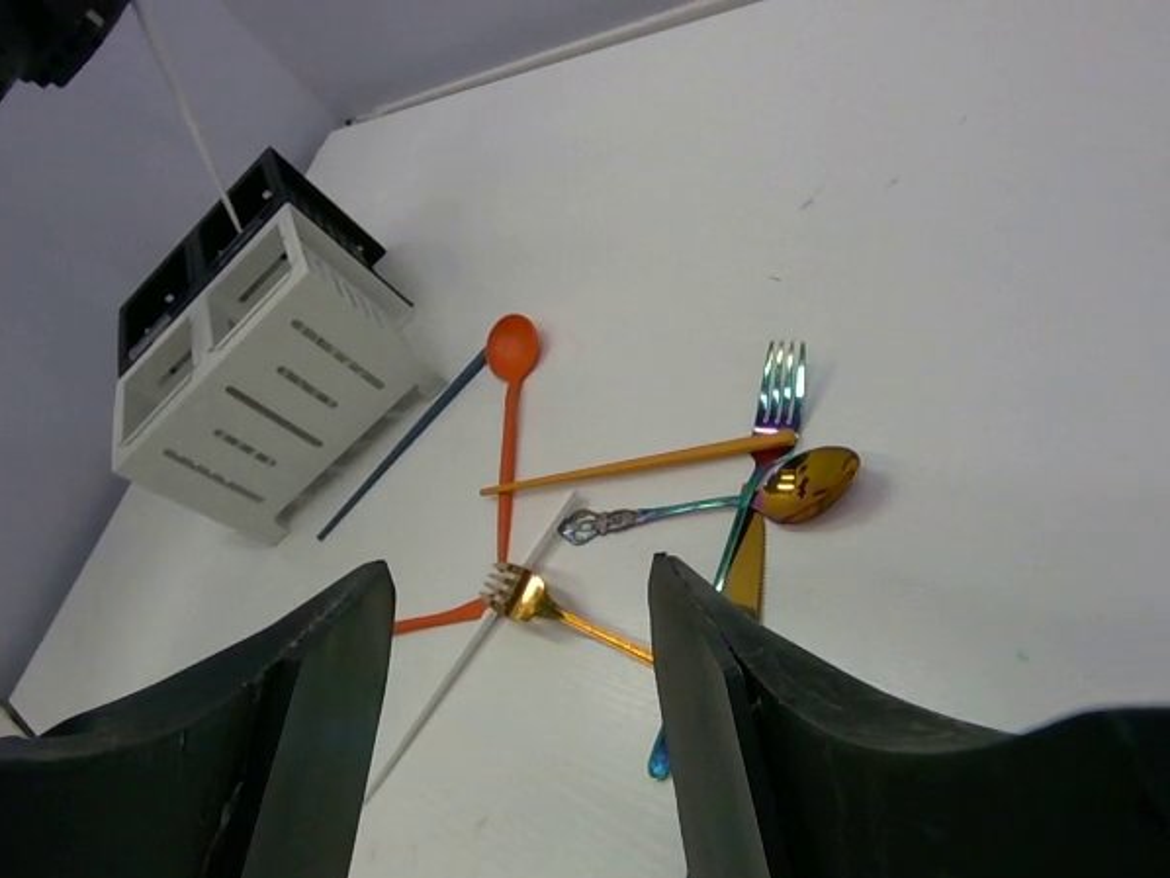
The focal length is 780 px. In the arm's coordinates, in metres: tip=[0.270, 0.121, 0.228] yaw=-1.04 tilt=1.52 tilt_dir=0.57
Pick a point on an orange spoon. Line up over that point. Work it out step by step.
Orange spoon: pixel (513, 349)
Going straight down, the gripper lands at: (845, 797)
Gap right in the picture: about -0.135 m
Gap up in the picture: about 0.284 m
Picture right, in the arm's axes = (cos(yaw), sin(yaw)) = (cos(-1.04), sin(-1.04)) = (0.506, -0.862)
Picture up, in the arm's axes = (-sin(yaw), cos(yaw)) = (0.862, 0.506)
Move = gap right * picture right + gap up * picture up = -0.135 * (0.506, -0.862) + 0.284 * (0.862, 0.506) = (0.176, 0.260) m
Target = tip + move = (0.270, 0.121) + (0.176, 0.260) = (0.446, 0.381) m
Length of the move = sqrt(0.176^2 + 0.260^2) = 0.314 m
Lined up already (within 0.02 m)? 0.314 >= 0.02, so no
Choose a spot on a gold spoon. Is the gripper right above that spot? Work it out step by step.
Gold spoon: pixel (809, 483)
Going straight down, the gripper lands at: (845, 797)
Gap right in the picture: about 0.020 m (as if seen from straight overhead; perspective puts the point's pixel left of the landing spot)
Gap up in the picture: about 0.121 m
Picture right, in the arm's axes = (cos(yaw), sin(yaw)) = (cos(-1.04), sin(-1.04)) = (0.506, -0.862)
Picture up, in the arm's axes = (-sin(yaw), cos(yaw)) = (0.862, 0.506)
Move = gap right * picture right + gap up * picture up = 0.020 * (0.506, -0.862) + 0.121 * (0.862, 0.506) = (0.114, 0.044) m
Target = tip + move = (0.270, 0.121) + (0.114, 0.044) = (0.384, 0.165) m
Length of the move = sqrt(0.114^2 + 0.044^2) = 0.122 m
Lined up (within 0.02 m)? 0.122 >= 0.02, so no
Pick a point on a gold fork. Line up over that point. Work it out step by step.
Gold fork: pixel (515, 587)
Going straight down, the gripper lands at: (845, 797)
Gap right in the picture: about -0.135 m
Gap up in the picture: about 0.118 m
Picture right, in the arm's axes = (cos(yaw), sin(yaw)) = (cos(-1.04), sin(-1.04)) = (0.506, -0.862)
Picture up, in the arm's axes = (-sin(yaw), cos(yaw)) = (0.862, 0.506)
Move = gap right * picture right + gap up * picture up = -0.135 * (0.506, -0.862) + 0.118 * (0.862, 0.506) = (0.033, 0.176) m
Target = tip + move = (0.270, 0.121) + (0.033, 0.176) = (0.303, 0.297) m
Length of the move = sqrt(0.033^2 + 0.176^2) = 0.179 m
Lined up already (within 0.02 m)? 0.179 >= 0.02, so no
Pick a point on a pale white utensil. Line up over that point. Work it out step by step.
Pale white utensil: pixel (458, 665)
Going straight down, the gripper lands at: (845, 797)
Gap right in the picture: about -0.186 m
Gap up in the picture: about 0.094 m
Picture right, in the arm's axes = (cos(yaw), sin(yaw)) = (cos(-1.04), sin(-1.04)) = (0.506, -0.862)
Picture up, in the arm's axes = (-sin(yaw), cos(yaw)) = (0.862, 0.506)
Move = gap right * picture right + gap up * picture up = -0.186 * (0.506, -0.862) + 0.094 * (0.862, 0.506) = (-0.013, 0.208) m
Target = tip + move = (0.270, 0.121) + (-0.013, 0.208) = (0.257, 0.329) m
Length of the move = sqrt((-0.013)^2 + 0.208^2) = 0.208 m
Lined up already (within 0.02 m)? 0.208 >= 0.02, so no
